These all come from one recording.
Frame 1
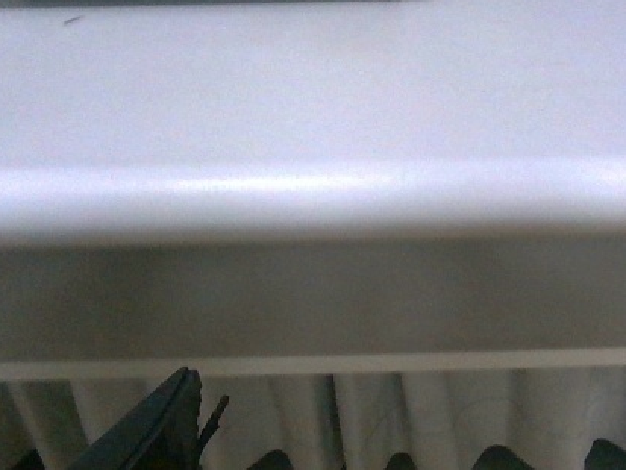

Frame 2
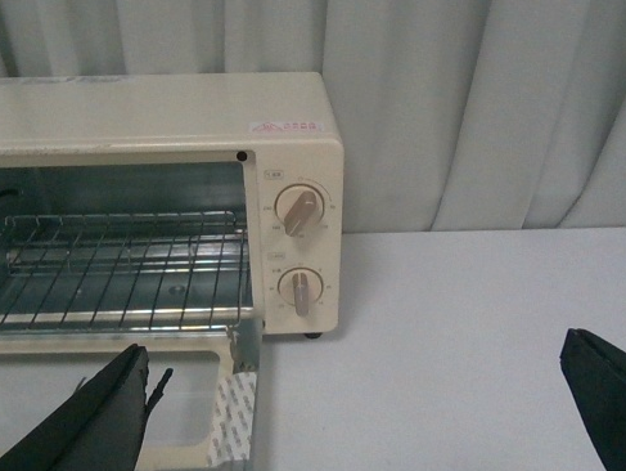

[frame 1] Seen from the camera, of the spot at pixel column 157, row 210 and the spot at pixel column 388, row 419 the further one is the spot at pixel column 388, row 419.
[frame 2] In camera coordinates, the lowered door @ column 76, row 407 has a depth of 7.9 cm.
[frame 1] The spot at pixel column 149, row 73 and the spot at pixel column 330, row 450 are 66.7 cm apart.
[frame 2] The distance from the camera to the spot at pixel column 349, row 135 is 51.5 cm.
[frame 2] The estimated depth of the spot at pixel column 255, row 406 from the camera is 36.5 cm.
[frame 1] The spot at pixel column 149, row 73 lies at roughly 33.0 cm from the camera.
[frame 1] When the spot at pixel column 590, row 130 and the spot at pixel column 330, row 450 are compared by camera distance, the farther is the spot at pixel column 330, row 450.
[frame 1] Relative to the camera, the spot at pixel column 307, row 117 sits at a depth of 26.4 cm.
